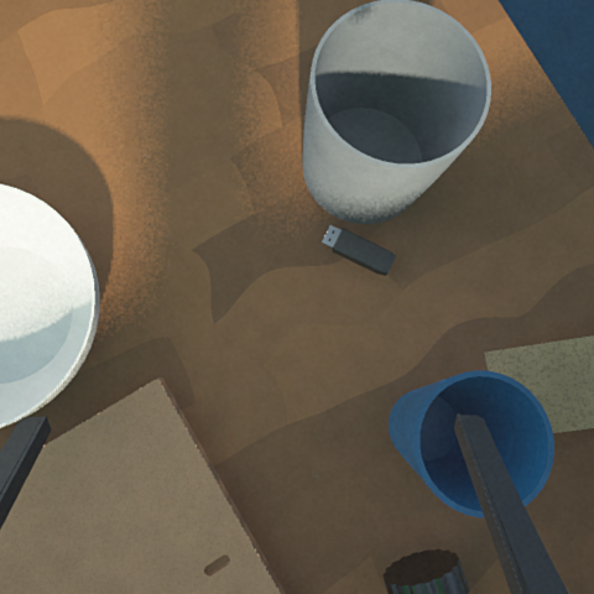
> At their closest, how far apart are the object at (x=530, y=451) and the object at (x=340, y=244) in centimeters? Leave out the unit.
8.0
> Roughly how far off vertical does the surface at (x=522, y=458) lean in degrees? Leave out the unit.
6
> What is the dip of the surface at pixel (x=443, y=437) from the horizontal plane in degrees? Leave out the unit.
0
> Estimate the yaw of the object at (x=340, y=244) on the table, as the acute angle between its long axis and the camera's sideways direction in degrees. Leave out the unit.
26
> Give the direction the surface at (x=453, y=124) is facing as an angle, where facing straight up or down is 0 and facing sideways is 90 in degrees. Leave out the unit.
89
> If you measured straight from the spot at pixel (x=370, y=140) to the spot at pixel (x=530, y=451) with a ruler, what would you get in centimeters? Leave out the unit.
23.4
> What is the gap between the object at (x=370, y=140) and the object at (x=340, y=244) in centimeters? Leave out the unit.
0.8
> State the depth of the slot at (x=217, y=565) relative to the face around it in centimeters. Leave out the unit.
0.7
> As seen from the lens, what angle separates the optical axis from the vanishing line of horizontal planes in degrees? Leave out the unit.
80
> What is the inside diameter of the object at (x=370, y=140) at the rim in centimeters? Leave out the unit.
9.2
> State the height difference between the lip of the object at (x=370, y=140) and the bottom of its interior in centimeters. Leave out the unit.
10.6
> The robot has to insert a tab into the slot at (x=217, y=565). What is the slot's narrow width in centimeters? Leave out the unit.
0.6
